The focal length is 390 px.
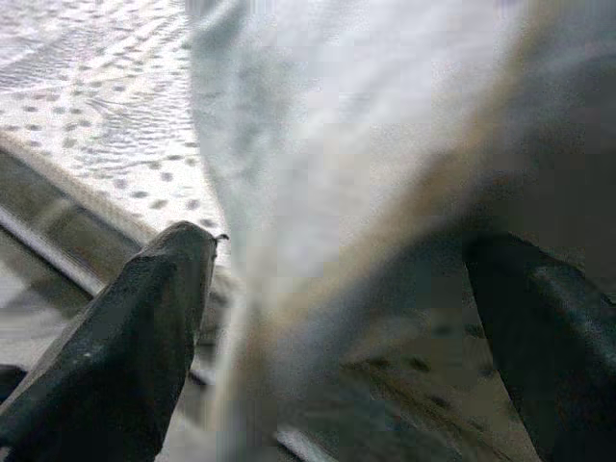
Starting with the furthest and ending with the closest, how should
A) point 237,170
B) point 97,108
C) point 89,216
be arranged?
point 97,108 > point 89,216 > point 237,170

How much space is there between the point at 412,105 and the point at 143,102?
0.28 metres

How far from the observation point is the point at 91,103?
30.3 centimetres

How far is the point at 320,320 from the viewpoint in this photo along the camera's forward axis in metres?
0.08

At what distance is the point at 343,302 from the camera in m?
0.08

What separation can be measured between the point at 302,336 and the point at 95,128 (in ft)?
0.90

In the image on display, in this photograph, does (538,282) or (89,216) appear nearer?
(538,282)

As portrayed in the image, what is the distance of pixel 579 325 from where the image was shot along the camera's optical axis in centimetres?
6.1

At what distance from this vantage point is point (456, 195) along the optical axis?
0.08m

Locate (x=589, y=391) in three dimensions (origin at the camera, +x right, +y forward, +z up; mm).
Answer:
(42, 59, -25)

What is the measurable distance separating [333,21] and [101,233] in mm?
211

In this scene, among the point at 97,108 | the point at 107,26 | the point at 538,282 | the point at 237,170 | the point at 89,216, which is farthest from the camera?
the point at 107,26

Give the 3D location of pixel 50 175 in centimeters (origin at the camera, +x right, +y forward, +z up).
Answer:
(-17.4, 26.3, 3.5)

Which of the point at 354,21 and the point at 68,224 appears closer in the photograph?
the point at 354,21

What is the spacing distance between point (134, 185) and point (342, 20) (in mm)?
205

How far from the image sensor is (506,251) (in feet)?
0.26

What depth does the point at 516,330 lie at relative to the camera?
7.7 cm

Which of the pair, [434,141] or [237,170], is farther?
[237,170]

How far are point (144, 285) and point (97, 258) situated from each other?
0.729 ft

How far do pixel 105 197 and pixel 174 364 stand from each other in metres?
0.21

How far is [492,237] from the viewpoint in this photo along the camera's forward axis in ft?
0.28

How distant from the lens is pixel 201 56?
0.16 m

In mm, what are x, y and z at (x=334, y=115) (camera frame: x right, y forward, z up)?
(5, 83, 23)
